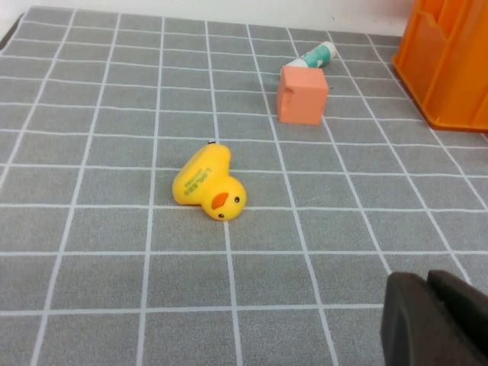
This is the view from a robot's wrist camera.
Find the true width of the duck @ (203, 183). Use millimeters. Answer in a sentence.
A gripper closing on the duck @ (203, 183) needs an opening of about 45 millimeters.
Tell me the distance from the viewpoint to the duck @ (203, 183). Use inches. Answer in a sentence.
The duck @ (203, 183) has a depth from the camera of 11.5 inches.
